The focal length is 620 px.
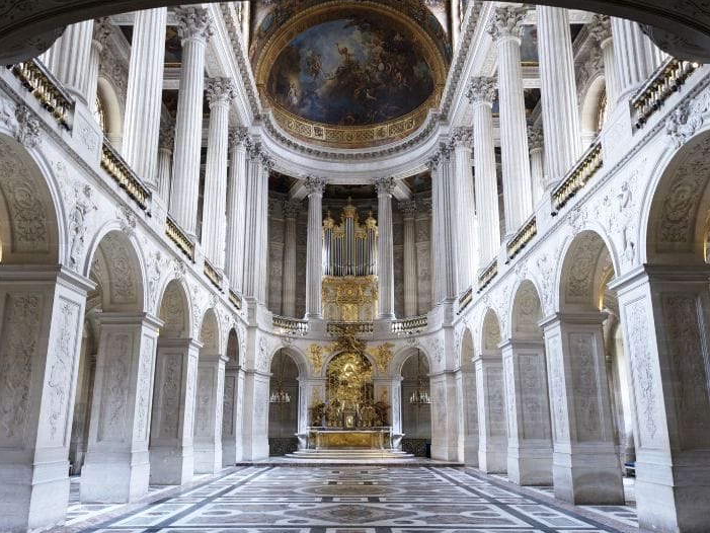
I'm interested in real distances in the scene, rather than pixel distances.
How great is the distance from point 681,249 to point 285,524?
674 cm

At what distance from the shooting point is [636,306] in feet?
29.7

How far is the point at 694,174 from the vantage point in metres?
8.17

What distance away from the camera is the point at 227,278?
69.9 feet

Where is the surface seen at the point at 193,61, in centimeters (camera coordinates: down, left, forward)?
(-562, 442, 1687)

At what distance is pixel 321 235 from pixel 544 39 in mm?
15739

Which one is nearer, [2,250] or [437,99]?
[2,250]

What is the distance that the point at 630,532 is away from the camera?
8.14 meters

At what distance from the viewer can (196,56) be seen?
55.7 feet

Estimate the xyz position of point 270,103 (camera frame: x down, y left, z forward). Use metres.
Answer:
(-7.39, 3.83, 28.06)

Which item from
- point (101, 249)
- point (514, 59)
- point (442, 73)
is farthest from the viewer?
point (442, 73)

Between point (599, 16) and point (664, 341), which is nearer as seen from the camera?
point (664, 341)

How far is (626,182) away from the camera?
9215 millimetres

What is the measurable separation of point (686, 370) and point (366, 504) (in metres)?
5.53

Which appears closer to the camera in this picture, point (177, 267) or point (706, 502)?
point (706, 502)

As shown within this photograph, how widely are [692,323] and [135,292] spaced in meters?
9.60

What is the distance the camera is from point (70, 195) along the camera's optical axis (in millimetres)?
9049

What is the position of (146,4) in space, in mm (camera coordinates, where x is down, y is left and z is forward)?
(-2342, 1869, 5507)

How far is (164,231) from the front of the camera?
13.6 m

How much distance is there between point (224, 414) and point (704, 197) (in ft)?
54.3

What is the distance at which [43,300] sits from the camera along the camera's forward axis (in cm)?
865

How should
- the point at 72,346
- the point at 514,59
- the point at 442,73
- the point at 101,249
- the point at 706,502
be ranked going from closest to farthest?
the point at 706,502, the point at 72,346, the point at 101,249, the point at 514,59, the point at 442,73

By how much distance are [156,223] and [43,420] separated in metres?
5.59
